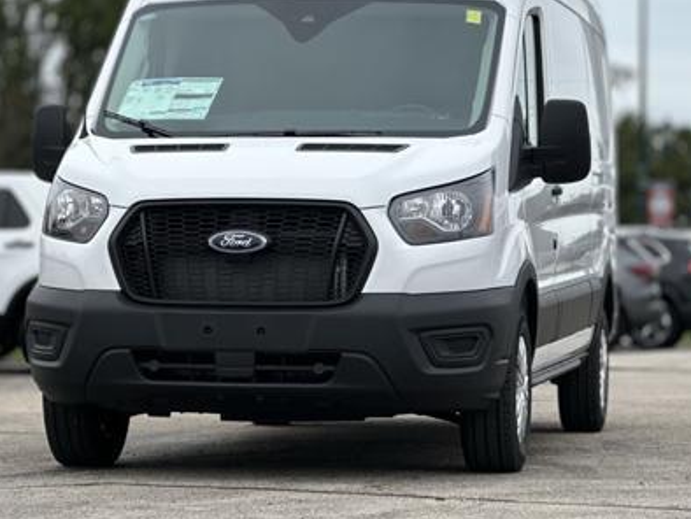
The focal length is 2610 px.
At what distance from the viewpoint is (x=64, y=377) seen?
37.0 feet

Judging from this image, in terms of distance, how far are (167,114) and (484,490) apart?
2.34 meters

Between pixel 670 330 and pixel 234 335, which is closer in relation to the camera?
pixel 234 335

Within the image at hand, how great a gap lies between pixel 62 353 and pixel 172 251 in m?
0.68

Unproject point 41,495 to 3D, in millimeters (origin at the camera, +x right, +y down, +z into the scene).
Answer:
(-1245, 965, 10686)

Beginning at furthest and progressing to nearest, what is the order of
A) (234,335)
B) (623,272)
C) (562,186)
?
(623,272), (562,186), (234,335)

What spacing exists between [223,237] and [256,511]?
144 cm

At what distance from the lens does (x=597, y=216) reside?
14566mm

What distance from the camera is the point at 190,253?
36.4ft

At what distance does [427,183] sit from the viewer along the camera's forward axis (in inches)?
436

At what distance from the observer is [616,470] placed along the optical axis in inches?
469

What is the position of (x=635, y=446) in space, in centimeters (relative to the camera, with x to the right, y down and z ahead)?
(149, 96, 1344)

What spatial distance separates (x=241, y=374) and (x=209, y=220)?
2.20 ft

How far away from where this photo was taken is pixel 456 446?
43.8 ft

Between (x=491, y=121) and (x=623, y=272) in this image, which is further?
(x=623, y=272)

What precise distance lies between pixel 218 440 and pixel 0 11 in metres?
46.1

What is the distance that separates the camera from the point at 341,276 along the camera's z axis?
1100cm

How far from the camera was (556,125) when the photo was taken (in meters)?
11.8

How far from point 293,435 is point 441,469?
7.24ft

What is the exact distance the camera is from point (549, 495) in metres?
10.7

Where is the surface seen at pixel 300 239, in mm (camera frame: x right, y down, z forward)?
(-188, -85, 10999)

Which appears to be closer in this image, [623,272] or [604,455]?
[604,455]

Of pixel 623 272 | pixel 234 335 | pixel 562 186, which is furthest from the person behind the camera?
pixel 623 272
